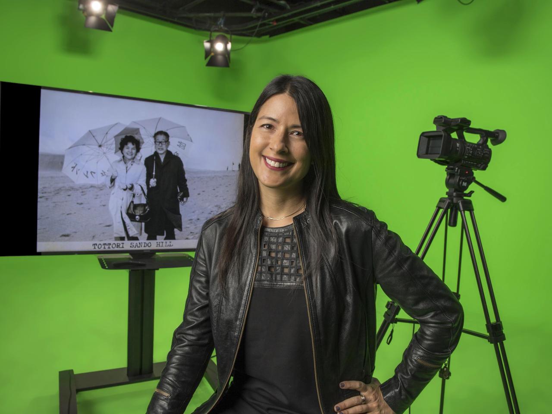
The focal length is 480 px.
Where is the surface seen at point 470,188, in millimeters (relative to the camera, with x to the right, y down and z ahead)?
(1211, -117, 3016)

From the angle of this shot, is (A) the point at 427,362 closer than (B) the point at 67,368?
Yes

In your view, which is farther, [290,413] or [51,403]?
[51,403]

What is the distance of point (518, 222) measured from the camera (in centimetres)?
284

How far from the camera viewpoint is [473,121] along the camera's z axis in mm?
3064

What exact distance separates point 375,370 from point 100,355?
1.91 metres

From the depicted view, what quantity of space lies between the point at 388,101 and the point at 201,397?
7.97 ft

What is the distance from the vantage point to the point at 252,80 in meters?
4.79

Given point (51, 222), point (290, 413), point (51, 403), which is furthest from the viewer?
point (51, 403)

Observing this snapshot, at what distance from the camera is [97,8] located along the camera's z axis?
3436 millimetres

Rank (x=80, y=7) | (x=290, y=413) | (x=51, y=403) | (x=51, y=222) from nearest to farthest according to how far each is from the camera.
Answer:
(x=290, y=413) < (x=51, y=222) < (x=51, y=403) < (x=80, y=7)

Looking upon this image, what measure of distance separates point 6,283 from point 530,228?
3.52 meters

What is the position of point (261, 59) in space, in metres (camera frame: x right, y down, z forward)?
(-0.14, -1.44, 4.73)

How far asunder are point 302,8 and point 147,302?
2588 millimetres

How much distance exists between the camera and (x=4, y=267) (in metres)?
3.53

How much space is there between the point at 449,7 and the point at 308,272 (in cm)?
261

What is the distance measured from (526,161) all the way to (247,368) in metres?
2.23

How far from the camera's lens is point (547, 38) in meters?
2.68

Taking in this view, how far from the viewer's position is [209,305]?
139 centimetres

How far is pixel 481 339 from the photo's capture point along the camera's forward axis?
2916 millimetres

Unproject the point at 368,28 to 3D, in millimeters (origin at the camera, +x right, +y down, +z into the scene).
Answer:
(712, -1380, 3752)

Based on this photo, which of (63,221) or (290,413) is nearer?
(290,413)

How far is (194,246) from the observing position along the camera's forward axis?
2.72 metres
